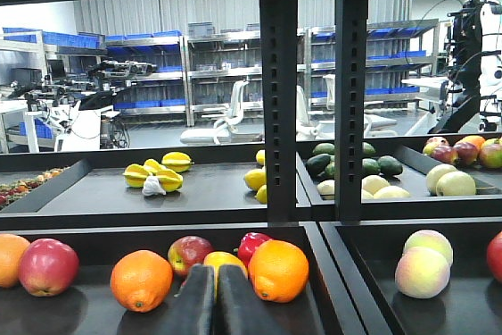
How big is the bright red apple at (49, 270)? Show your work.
Physical span: about 9.3 cm
Endpoints: (49, 238), (49, 296)
Span in pixels = 296 - 238 = 58 px
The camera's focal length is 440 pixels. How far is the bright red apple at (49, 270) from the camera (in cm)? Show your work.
Depth = focal length * physical span / span in pixels = 440 * 9.3 / 58 = 70.6 cm
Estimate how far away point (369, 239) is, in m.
0.797
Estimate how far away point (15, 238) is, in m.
0.787
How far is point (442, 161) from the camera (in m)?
1.307
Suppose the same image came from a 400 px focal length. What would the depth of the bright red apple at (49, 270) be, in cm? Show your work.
Depth = focal length * physical span / span in pixels = 400 * 9.3 / 58 = 64.1 cm
